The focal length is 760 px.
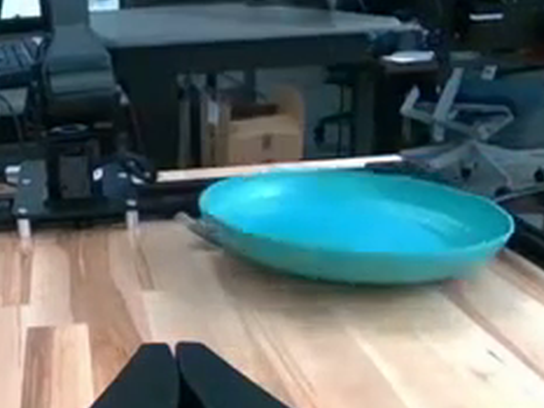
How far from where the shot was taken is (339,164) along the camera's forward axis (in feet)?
3.167

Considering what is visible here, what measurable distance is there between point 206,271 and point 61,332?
0.151 meters

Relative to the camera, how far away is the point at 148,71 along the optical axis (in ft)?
3.687

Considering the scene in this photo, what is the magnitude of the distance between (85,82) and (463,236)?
357 mm

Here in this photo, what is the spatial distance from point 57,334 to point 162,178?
0.383 metres

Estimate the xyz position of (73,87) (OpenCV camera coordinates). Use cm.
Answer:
(-18.5, -10.9, 69.0)

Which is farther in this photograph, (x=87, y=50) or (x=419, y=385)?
(x=87, y=50)

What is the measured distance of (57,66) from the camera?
2.248 feet

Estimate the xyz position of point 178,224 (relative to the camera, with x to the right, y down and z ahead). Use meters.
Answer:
(-0.094, 0.021, 0.748)

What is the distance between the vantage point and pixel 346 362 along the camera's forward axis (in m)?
0.501

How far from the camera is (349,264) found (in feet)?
1.893

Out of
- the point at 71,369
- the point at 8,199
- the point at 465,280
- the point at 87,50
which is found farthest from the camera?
the point at 8,199

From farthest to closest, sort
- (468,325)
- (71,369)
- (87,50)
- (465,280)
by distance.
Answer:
1. (87,50)
2. (465,280)
3. (468,325)
4. (71,369)

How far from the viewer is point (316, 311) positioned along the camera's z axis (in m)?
0.572

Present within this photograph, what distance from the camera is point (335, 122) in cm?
364.4

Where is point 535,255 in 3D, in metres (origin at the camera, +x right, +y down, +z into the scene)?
(0.210, 0.044, 0.681)

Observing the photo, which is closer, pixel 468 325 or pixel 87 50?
pixel 468 325

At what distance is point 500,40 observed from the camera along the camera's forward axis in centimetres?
253.5

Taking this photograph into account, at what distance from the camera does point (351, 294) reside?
601 millimetres

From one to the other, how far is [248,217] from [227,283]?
10.8 cm

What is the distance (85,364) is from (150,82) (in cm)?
71.3

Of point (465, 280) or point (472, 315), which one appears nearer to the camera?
point (472, 315)

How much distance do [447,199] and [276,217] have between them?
0.147 m
